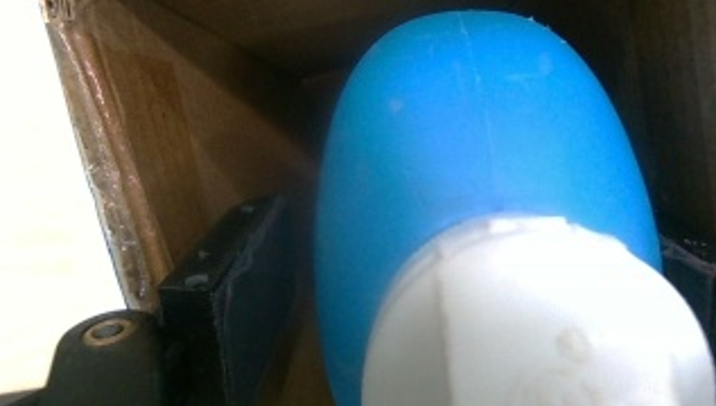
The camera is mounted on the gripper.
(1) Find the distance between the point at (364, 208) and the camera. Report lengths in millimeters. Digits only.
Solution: 69
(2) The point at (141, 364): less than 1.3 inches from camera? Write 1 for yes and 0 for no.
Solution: 0
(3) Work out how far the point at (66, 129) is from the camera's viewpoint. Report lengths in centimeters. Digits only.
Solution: 26.5
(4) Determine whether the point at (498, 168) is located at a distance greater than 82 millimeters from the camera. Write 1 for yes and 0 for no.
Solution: 0
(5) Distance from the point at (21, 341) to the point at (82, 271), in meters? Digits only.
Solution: 0.058
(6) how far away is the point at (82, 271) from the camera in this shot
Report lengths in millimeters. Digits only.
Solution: 274
